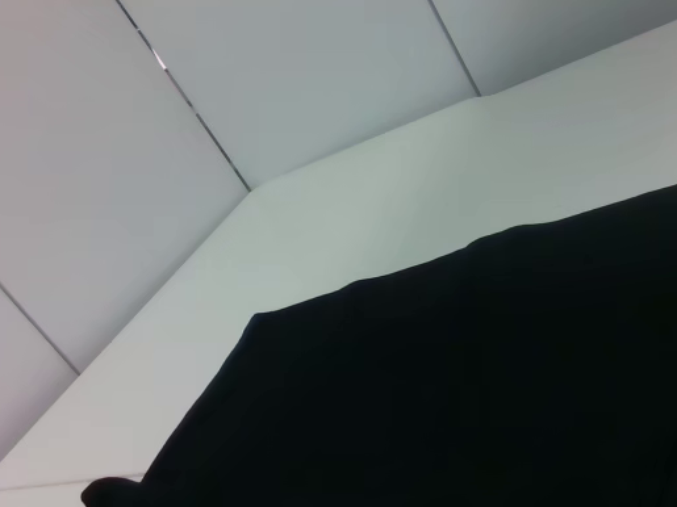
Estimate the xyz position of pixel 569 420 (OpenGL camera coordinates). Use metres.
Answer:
(0.121, -0.088, -0.416)

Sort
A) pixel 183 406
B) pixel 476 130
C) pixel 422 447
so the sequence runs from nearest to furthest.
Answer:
pixel 422 447 < pixel 183 406 < pixel 476 130

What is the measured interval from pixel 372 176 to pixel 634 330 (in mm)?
537

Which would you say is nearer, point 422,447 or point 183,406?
point 422,447

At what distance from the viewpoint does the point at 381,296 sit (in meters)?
0.661

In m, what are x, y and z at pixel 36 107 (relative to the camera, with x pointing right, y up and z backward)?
(-0.363, 0.177, -0.979)

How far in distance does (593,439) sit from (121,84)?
2.811 ft

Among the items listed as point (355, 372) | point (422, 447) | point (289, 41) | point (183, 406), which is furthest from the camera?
point (289, 41)

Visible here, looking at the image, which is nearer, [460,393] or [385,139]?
[460,393]

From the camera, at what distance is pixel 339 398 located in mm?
565

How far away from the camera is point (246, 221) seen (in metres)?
1.089

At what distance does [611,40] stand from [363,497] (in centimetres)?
63.9

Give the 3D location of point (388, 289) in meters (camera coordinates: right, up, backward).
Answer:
(0.042, -0.030, -0.663)

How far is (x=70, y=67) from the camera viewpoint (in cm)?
102.2

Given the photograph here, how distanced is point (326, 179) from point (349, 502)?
0.627 metres

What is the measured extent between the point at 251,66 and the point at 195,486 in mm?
659

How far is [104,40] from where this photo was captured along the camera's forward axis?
106.5 cm

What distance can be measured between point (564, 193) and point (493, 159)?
153 millimetres

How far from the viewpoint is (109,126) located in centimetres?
105.1

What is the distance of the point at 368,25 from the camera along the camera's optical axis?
98.1cm

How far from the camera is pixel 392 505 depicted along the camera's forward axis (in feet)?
1.446

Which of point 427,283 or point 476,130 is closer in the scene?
point 427,283

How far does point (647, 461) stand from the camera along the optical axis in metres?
0.364
